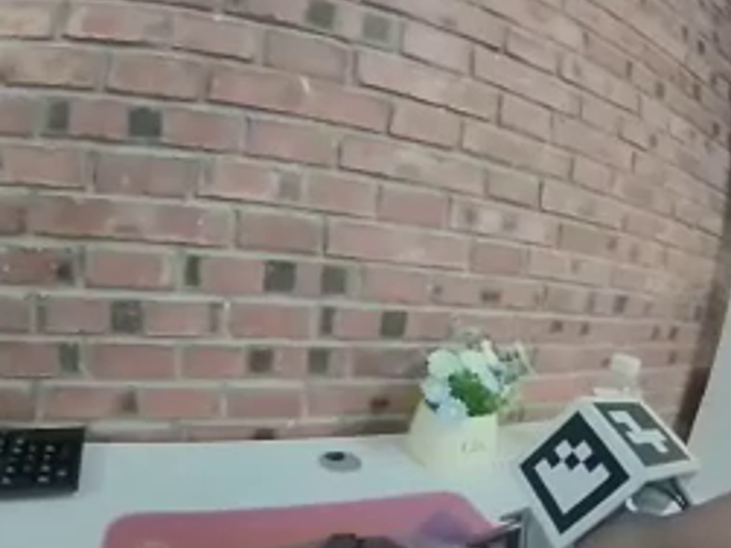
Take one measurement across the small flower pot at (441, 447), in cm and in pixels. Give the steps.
Actual size ≈ 12.1 cm
Opposite edges: (409, 438), (496, 438)
Size in the image = 496 - 409 = 87 px
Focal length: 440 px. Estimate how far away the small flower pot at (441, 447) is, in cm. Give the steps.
Depth = focal length · actual size / size in the image = 440 · 12.1 / 87 = 61.2 cm
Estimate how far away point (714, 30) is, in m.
0.80
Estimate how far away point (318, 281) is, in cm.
59.4
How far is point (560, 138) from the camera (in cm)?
68.7
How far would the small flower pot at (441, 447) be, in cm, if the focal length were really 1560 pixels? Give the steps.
Depth = focal length · actual size / size in the image = 1560 · 12.1 / 87 = 217.0 cm
